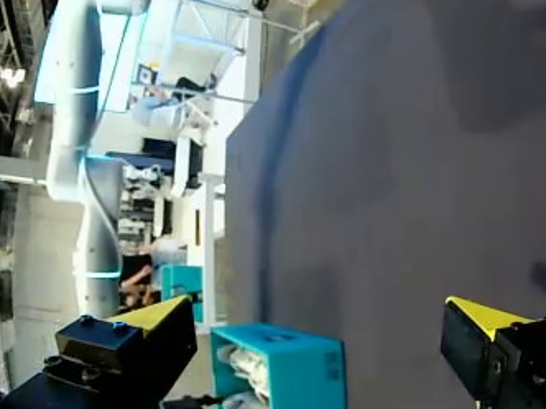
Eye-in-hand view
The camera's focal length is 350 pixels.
1. Out of the spot at pixel (303,322) and the spot at pixel (150,58), which one is the farther away? Reply in plain English.
The spot at pixel (150,58).
2. Out of the spot at pixel (308,143) and the spot at pixel (43,211), which one is the farther away? Reply in plain English.
The spot at pixel (43,211).
3. Out of the spot at pixel (32,71) and the spot at pixel (410,132), which one is the farther away? Reply in plain English.
The spot at pixel (32,71).
